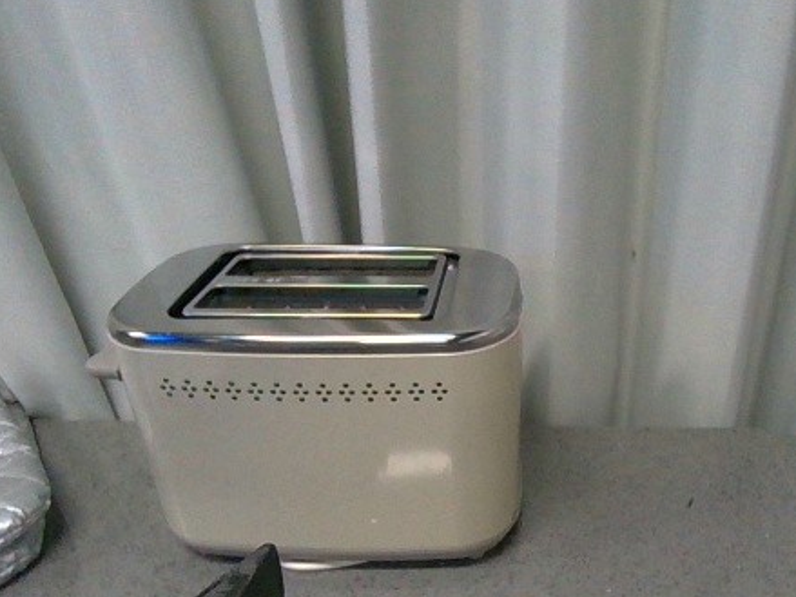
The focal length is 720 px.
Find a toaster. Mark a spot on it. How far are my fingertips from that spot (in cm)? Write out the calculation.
Where the fingertips would meet: pixel (561, 565), depth ≈ 10.0 cm
Toaster: pixel (332, 414), depth ≈ 42.5 cm
Ahead = object depth − fingertip depth = 42.5 − 10.0 = 32.5 cm
Right of the fingertips ≈ -10.9 cm
Down from the fingertips ≈ -1.6 cm
Distance = √(ahead² + right² + down²) = √(32.5² + (-10.9)² + (-1.6)²) = 34.3 cm
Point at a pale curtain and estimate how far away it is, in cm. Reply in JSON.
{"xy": [740, 176], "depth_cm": 54.8}
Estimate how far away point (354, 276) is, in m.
0.483
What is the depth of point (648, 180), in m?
0.595
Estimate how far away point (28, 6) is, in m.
0.517
